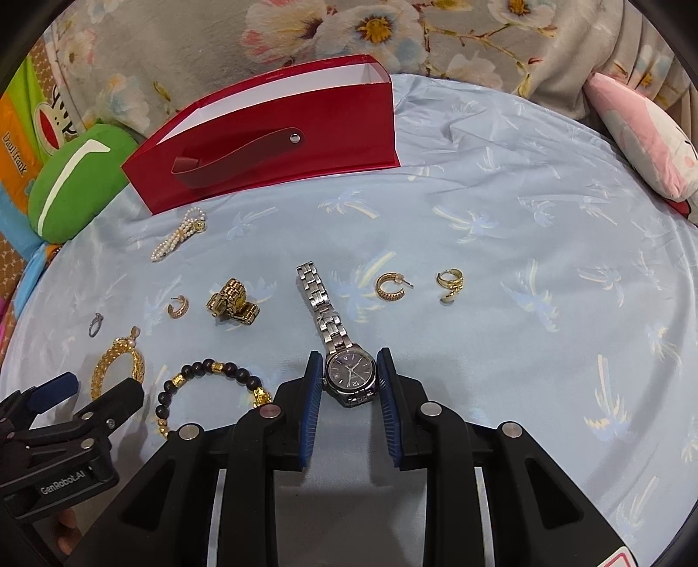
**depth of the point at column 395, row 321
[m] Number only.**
0.143

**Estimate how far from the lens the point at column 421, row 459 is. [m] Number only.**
0.060

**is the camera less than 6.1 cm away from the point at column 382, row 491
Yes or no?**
no

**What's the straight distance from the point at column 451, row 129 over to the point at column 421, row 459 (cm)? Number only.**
37.5

